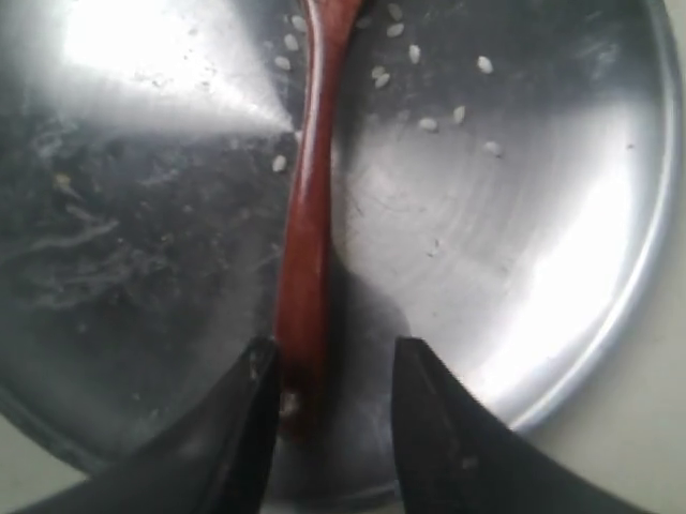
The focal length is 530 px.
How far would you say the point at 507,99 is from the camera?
14.8 centimetres

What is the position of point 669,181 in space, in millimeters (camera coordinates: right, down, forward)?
(86, -14, 140)

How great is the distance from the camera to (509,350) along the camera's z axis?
14.3 centimetres

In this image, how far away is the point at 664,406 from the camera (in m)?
0.152

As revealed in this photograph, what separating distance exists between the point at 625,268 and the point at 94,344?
0.467 ft

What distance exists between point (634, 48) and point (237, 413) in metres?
0.137

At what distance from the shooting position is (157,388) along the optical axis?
0.142 metres

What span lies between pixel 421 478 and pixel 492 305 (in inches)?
2.54

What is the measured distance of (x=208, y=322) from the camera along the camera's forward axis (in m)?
0.144

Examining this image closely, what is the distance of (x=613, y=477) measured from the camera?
151mm

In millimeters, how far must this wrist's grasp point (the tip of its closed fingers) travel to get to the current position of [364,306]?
28

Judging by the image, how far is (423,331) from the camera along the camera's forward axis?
5.71 inches

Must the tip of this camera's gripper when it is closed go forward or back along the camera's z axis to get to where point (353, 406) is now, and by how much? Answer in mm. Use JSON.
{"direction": "forward", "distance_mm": 22}

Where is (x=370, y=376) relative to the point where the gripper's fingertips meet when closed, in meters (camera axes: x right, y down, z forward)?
(0.008, 0.007, 0.023)

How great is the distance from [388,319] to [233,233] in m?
0.049

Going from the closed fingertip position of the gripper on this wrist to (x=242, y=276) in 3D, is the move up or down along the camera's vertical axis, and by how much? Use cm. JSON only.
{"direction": "up", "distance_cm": 2.0}

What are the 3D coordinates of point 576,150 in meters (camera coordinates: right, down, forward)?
(0.065, -0.023, 0.146)

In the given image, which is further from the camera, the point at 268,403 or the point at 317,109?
the point at 317,109

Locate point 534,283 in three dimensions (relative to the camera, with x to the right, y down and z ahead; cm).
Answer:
(5.3, 1.3, 14.5)

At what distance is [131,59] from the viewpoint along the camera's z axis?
0.147 metres

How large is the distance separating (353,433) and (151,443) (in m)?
0.077

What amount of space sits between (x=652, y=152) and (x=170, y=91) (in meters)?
0.131

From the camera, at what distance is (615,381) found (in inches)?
5.97

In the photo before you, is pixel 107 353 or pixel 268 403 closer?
pixel 268 403

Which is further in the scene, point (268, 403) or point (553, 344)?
point (553, 344)
